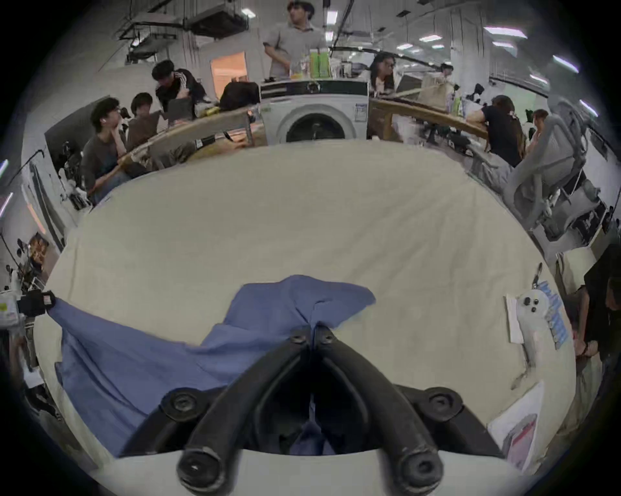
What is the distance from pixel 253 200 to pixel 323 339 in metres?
0.350

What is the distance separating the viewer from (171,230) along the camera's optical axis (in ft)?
1.083

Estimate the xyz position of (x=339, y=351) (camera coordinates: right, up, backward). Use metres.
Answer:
(0.014, -0.050, -0.079)

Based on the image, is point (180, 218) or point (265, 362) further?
point (180, 218)

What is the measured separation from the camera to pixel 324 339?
0.090m

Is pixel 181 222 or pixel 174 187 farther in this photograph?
pixel 174 187

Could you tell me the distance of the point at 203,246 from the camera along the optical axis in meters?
0.289

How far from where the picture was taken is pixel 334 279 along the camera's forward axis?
0.769 feet

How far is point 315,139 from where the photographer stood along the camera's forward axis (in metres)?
0.959

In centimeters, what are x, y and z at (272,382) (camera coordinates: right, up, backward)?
(-1.5, -5.4, -6.1)

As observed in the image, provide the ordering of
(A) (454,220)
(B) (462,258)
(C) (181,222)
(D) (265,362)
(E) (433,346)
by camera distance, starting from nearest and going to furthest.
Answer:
(D) (265,362) → (E) (433,346) → (B) (462,258) → (A) (454,220) → (C) (181,222)

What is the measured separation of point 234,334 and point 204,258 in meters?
0.158

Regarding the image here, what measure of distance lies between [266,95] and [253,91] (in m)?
0.074

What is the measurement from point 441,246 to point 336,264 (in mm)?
188

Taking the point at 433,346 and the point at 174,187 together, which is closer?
the point at 433,346

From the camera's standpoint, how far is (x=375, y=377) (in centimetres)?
6.1

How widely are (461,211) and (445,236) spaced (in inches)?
5.10

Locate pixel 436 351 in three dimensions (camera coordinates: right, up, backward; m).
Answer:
(0.146, -0.120, -0.158)

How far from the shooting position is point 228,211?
1.165ft

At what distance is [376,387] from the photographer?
5.6 cm

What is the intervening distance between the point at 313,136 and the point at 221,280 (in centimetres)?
100.3

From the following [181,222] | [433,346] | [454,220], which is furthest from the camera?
[181,222]

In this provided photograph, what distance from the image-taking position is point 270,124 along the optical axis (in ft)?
2.839
